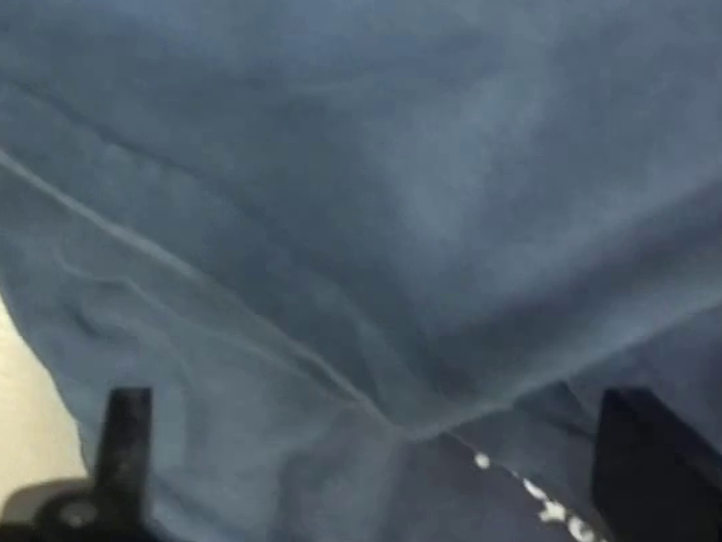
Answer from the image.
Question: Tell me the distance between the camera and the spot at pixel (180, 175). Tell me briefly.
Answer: Around 22.6 cm.

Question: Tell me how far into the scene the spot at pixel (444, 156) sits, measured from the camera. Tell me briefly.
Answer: 22.5 cm or so.

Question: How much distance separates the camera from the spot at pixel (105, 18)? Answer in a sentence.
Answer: It's roughly 22.0 cm from the lens.

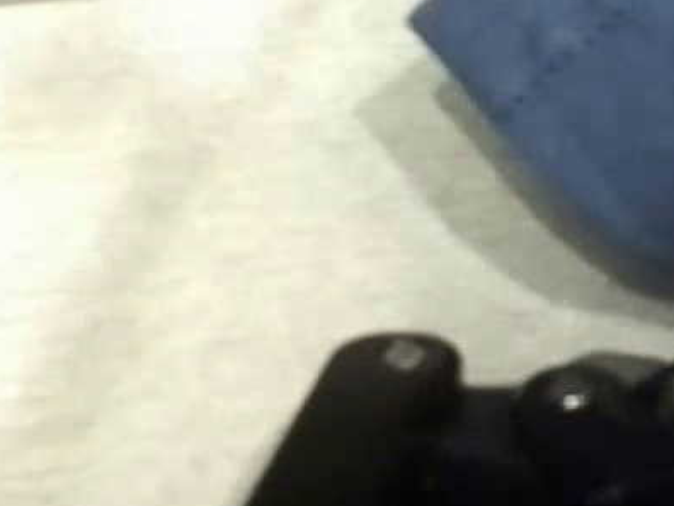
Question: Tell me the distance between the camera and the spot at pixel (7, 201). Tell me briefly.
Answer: Around 16.9 cm.

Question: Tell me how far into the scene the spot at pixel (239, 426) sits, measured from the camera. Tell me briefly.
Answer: 16.6 cm or so.

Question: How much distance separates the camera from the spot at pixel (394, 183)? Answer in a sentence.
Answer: It's roughly 16.5 cm from the lens.

